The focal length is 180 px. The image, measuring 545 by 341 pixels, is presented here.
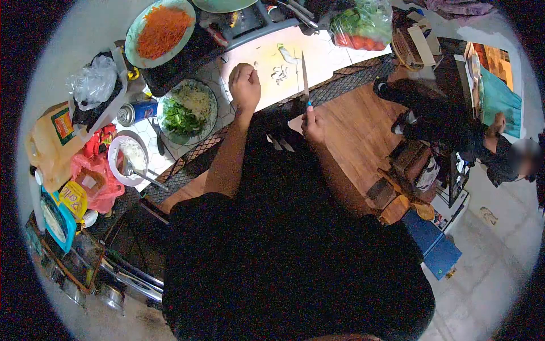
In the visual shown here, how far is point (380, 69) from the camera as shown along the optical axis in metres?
1.32

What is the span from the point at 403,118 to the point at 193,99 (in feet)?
6.69

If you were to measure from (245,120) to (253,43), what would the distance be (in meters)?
0.27

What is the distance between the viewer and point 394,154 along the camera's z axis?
5.967ft

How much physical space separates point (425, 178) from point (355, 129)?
1.05 meters

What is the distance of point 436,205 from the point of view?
5.910 feet

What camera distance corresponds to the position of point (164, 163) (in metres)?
0.53

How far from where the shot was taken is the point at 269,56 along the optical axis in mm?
466

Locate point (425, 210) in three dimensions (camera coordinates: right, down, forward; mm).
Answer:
(1963, 536, 1783)

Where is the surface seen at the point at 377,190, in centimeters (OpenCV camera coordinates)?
(119.2, 23.8, 199.9)

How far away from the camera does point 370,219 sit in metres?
1.69

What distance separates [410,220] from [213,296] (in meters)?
2.33

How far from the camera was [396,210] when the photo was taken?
67.31 inches

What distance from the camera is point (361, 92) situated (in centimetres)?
146.9

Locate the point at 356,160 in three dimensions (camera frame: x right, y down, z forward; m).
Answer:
(0.802, -0.119, 1.812)

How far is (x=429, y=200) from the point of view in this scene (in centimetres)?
175.9

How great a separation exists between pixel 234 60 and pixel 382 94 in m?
1.63
